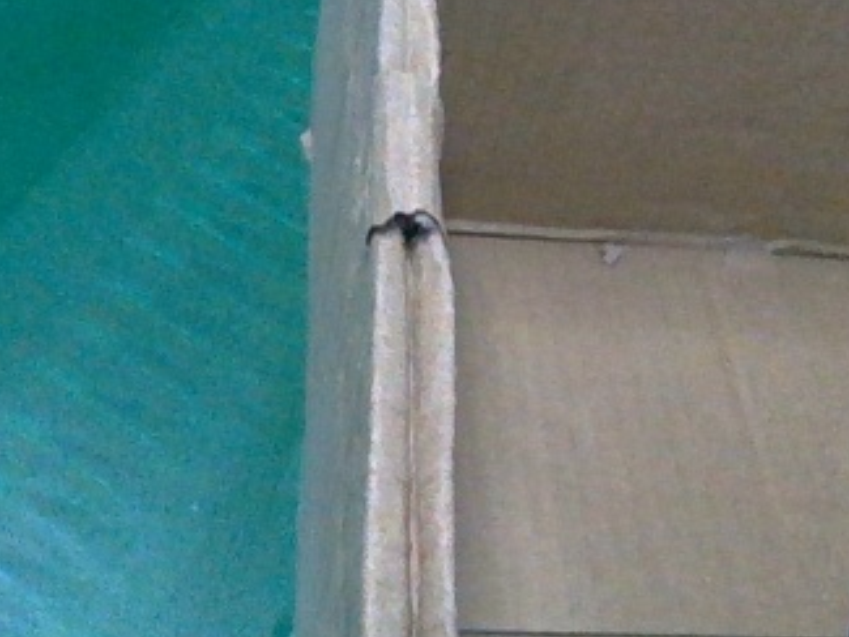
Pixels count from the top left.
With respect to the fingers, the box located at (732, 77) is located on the right.
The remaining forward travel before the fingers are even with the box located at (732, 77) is 243 millimeters.
